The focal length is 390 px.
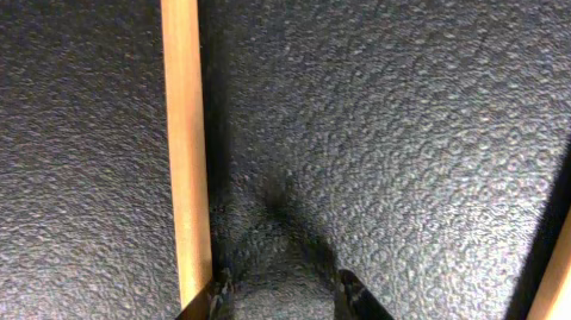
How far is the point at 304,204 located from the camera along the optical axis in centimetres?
9.0

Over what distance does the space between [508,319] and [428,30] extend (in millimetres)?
77

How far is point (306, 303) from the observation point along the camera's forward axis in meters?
0.097

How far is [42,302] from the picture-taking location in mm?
97

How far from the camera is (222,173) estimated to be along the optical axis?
8.8 cm

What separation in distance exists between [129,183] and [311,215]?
4.3 cm

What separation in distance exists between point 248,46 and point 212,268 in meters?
0.050

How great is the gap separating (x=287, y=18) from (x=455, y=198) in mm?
56

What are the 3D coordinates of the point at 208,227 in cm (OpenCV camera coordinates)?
(-1.7, 1.5, 8.6)

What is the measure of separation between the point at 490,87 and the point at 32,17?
0.317ft

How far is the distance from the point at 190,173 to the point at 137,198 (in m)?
0.018

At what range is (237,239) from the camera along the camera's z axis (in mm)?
93

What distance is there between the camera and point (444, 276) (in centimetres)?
9.6

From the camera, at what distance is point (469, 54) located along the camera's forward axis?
0.264ft

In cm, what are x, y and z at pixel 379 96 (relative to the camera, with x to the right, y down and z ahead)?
(2.0, -1.4, 8.3)

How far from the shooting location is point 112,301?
0.320 feet

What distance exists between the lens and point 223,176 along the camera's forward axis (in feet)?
0.290

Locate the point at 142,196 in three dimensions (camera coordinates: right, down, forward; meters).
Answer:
(-0.033, 0.009, 0.089)
